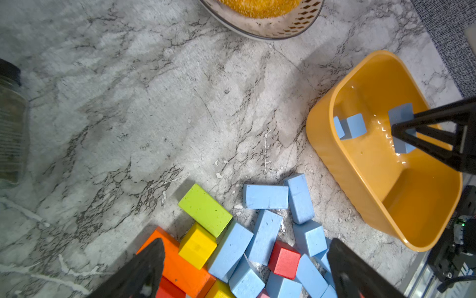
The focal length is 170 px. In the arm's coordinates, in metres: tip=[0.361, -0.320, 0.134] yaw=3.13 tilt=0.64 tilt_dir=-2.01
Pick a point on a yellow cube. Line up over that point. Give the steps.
Yellow cube: pixel (197, 247)
Where the gripper would land: (216, 207)
Gap right in the picture: about -0.022 m
Gap up in the picture: about -0.034 m
Picture right, in the arm's axes = (cos(yaw), sin(yaw)) = (cos(3.13), sin(3.13)) = (-1.000, 0.012)
Picture up, in the arm's axes = (-sin(yaw), cos(yaw)) = (-0.012, -1.000)
Move = gap right * picture right + gap up * picture up = -0.022 * (-1.000, 0.012) + (-0.034) * (-0.012, -1.000) = (0.022, 0.034) m
Target = tip + move = (0.361, -0.320) + (0.022, 0.034) = (0.383, -0.286) m
Distance to move = sqrt(0.022^2 + 0.034^2) = 0.040 m
Already lined up (within 0.02 m)? 0.040 >= 0.02, so no
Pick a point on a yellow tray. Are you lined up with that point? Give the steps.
Yellow tray: pixel (402, 190)
Where the gripper would land: (216, 207)
Gap right in the picture: about 0.321 m
Gap up in the picture: about 0.006 m
Picture right, in the arm's axes = (cos(yaw), sin(yaw)) = (cos(3.13), sin(3.13)) = (-1.000, 0.012)
Picture up, in the arm's axes = (-sin(yaw), cos(yaw)) = (-0.012, -1.000)
Move = gap right * picture right + gap up * picture up = 0.321 * (-1.000, 0.012) + 0.006 * (-0.012, -1.000) = (-0.321, -0.002) m
Target = tip + move = (0.361, -0.320) + (-0.321, -0.002) = (0.040, -0.322) m
Distance to move = sqrt((-0.321)^2 + (-0.002)^2) = 0.321 m
Lined up (within 0.02 m)? 0.321 >= 0.02, so no
